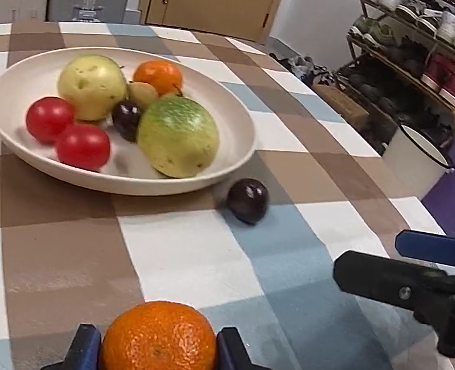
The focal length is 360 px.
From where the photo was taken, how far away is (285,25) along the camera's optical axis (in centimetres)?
239.1

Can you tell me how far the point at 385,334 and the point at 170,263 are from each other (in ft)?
0.47

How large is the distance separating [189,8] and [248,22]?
1.475 feet

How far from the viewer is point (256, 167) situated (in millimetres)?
284

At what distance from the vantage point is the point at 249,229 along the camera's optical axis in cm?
22.6

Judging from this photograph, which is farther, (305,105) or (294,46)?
(294,46)

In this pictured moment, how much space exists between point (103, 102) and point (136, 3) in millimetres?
2044

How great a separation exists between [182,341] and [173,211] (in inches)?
4.62

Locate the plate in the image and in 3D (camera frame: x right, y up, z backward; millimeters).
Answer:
[3, 109], at (-151, 59, -214)

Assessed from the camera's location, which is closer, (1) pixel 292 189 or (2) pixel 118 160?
(2) pixel 118 160

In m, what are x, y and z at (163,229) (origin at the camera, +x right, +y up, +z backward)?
(-0.036, -0.025, -0.200)

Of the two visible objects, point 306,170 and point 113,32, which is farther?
point 113,32

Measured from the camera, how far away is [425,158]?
1100 mm

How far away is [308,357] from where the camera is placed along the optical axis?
16.9cm

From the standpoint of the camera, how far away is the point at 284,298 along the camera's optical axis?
19.3cm

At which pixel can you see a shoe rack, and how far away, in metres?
[430, 28], 1.177 metres

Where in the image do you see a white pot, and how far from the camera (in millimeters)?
[416,156], 1121 millimeters

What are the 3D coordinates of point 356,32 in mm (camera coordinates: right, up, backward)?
(623, 721, -1515)

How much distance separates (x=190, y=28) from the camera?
2.19m

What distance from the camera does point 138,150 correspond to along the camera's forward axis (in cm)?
24.2
